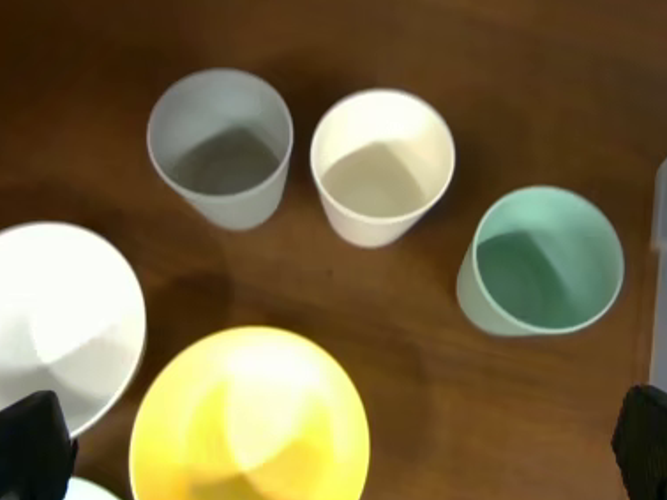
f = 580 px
Relative to the gripper in the camera image, which side does the green cup occupy, left or right?
Right.
Starting at the middle of the photo, does the path to the green cup head towards or away from the left border?
Away from.
